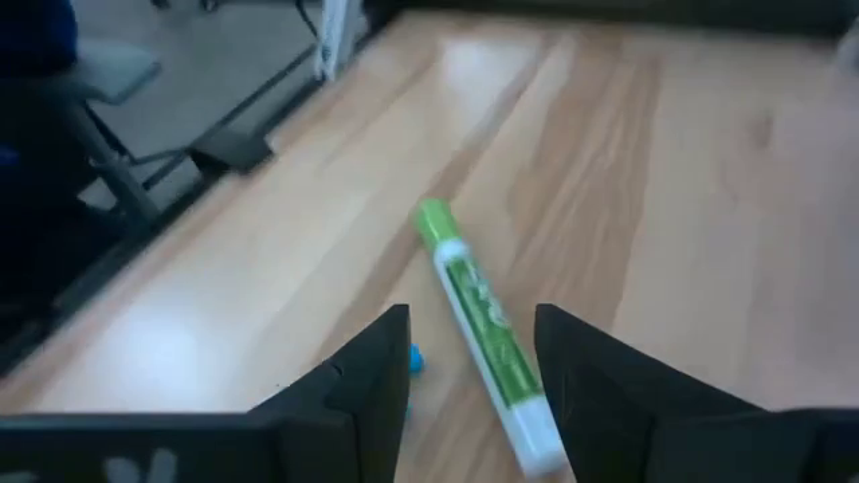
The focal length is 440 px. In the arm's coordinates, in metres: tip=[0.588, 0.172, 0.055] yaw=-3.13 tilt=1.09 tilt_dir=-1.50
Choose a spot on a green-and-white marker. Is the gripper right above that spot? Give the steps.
Green-and-white marker: at (512, 380)
Where the gripper would land: (480, 411)
Error right in the image ≈ 0.011 m
Error up in the image ≈ 0.003 m
Image right, in the arm's axes = (cos(yaw), sin(yaw)) = (cos(-3.13), sin(-3.13)) = (-1.000, -0.012)
Image up, in the arm's axes = (-sin(yaw), cos(yaw)) = (0.012, -1.000)
Move = error right × image right + error up × image up = 0.011 × (-1.000, -0.012) + 0.003 × (0.012, -1.000) = (-0.011, -0.003) m
Goal = tip + move = (0.588, 0.172) + (-0.011, -0.003) = (0.577, 0.169) m
Length of the move = √((-0.011)² + (-0.003)²) = 0.011 m
Lined up (within 0.02 m)? 0.011 < 0.02, so yes
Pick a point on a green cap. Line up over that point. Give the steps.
Green cap: at (434, 219)
Where the gripper would land: (480, 411)
Error right in the image ≈ -0.014 m
Error up in the image ≈ 0.080 m
Image right, in the arm's axes = (cos(yaw), sin(yaw)) = (cos(-3.13), sin(-3.13)) = (-1.000, -0.012)
Image up, in the arm's axes = (-sin(yaw), cos(yaw)) = (0.012, -1.000)
Move = error right × image right + error up × image up = -0.014 × (-1.000, -0.012) + 0.080 × (0.012, -1.000) = (0.015, -0.080) m
Goal = tip + move = (0.588, 0.172) + (0.015, -0.080) = (0.603, 0.092) m
Length of the move = √(0.015² + (-0.080)²) = 0.081 m
Lined up before moving (within 0.02 m)? 0.081 ≥ 0.02, so no
